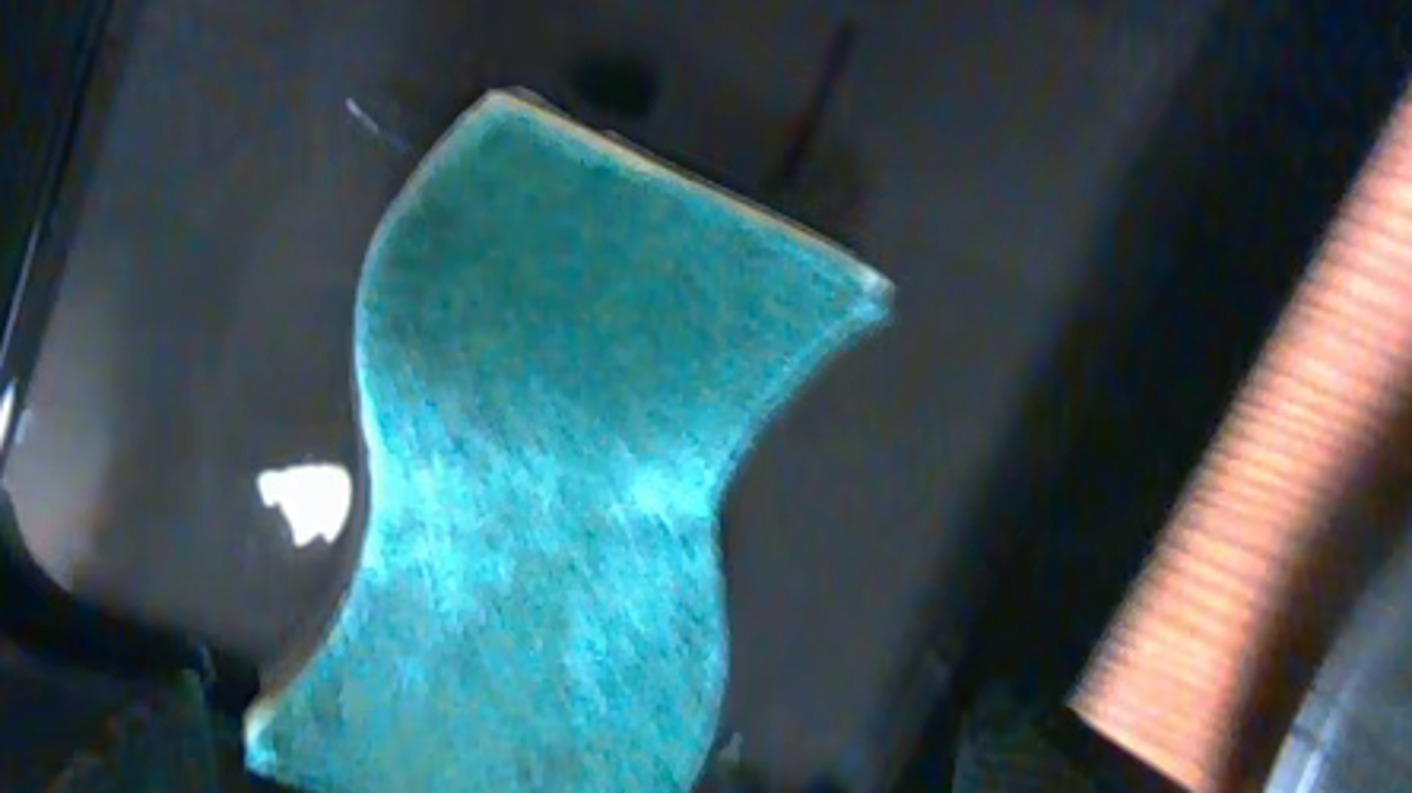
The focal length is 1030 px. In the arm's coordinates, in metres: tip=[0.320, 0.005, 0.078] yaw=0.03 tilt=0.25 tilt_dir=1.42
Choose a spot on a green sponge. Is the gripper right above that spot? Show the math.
Green sponge: at (598, 312)
Going straight down, the gripper lands at: (563, 505)
Offset right in the image ~ 0.005 m
Offset up in the image ~ 0.029 m
Image right, in the arm's axes = (cos(yaw), sin(yaw)) = (cos(0.03), sin(0.03)) = (1.000, 0.030)
Image up, in the arm's axes = (-sin(yaw), cos(yaw)) = (-0.030, 1.000)
Move = offset right * image right + offset up * image up = 0.005 * (1.000, 0.030) + 0.029 * (-0.030, 1.000) = (0.004, 0.029) m
Target = tip + move = (0.320, 0.005) + (0.004, 0.029) = (0.324, 0.034) m
Length of the move = sqrt(0.004**2 + 0.029**2) = 0.029 m
Lined up (within 0.02 m)? 0.029 >= 0.02, so no
